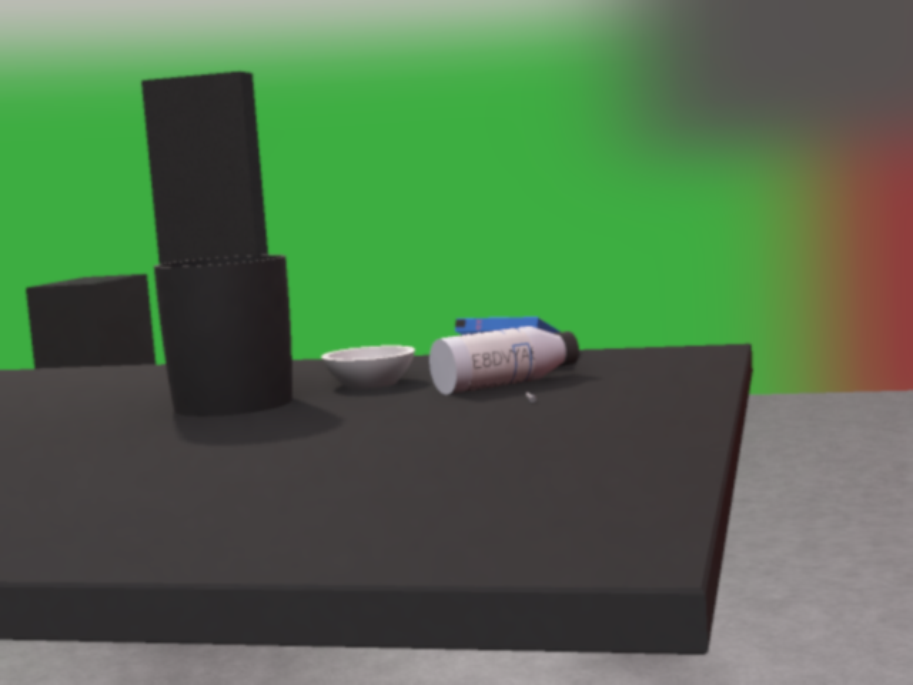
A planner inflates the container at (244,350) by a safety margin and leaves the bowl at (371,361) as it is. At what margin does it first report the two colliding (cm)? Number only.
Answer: 3.6
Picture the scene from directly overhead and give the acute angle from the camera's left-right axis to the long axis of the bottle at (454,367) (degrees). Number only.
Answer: 29
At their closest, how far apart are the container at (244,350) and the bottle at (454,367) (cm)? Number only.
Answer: 11.8
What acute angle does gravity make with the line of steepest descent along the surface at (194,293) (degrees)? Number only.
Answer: 1
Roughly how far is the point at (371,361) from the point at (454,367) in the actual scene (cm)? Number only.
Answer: 9.4
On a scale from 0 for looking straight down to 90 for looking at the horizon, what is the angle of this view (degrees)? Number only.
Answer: 83
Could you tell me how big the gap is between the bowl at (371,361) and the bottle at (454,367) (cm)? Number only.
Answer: 4.3
